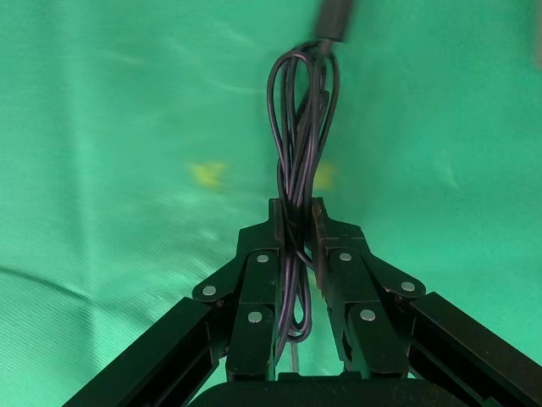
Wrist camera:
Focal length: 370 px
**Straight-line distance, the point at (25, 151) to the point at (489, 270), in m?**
0.269 meters.

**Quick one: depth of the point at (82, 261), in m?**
0.181 meters.

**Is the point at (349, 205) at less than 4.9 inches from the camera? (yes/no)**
No.

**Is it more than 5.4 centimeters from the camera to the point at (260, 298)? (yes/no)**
Yes.

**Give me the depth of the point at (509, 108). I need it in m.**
0.224 meters.

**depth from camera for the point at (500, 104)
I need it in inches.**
8.8 inches.

